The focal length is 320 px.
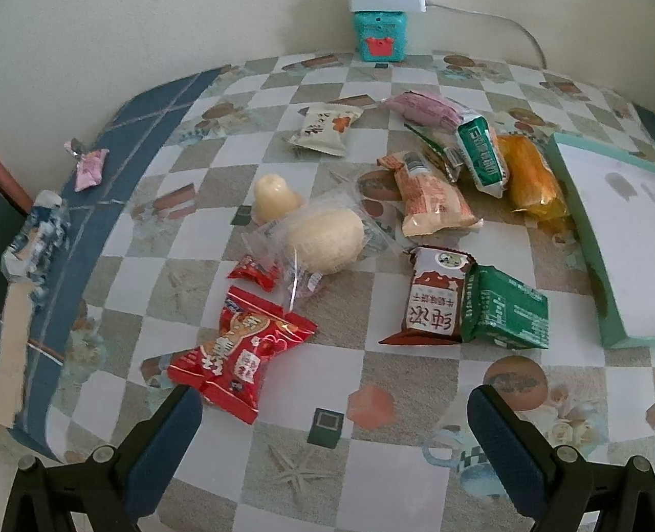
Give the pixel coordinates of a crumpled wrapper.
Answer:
[35,240]

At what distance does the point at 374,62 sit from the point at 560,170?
33.6 centimetres

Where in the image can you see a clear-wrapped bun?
(327, 240)

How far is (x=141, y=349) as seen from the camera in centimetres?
23.5

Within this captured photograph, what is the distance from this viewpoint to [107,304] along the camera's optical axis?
0.27m

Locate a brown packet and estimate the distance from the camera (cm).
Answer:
(432,296), 19.4 cm

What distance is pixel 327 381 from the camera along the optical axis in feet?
0.66

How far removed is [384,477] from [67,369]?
12.75 inches

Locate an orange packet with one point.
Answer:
(531, 181)

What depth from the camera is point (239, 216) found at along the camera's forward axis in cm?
28.9

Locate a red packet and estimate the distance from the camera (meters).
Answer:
[240, 355], 0.179 meters

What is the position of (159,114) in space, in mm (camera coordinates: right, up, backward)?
(-301, 280, -462)

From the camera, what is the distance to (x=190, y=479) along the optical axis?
0.562 ft

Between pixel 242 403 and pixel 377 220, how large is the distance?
0.583 ft

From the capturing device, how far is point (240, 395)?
175 millimetres

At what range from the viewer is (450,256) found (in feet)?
0.68

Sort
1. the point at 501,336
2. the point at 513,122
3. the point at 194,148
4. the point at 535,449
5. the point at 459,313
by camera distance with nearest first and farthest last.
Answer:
1. the point at 535,449
2. the point at 501,336
3. the point at 459,313
4. the point at 513,122
5. the point at 194,148

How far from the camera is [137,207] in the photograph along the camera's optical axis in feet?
1.09

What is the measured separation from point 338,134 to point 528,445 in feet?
1.00

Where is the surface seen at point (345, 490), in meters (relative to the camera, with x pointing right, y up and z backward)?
(0.011, -0.138, -0.158)

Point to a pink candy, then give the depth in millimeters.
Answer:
[90, 171], 374 millimeters

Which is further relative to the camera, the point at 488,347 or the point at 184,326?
the point at 184,326
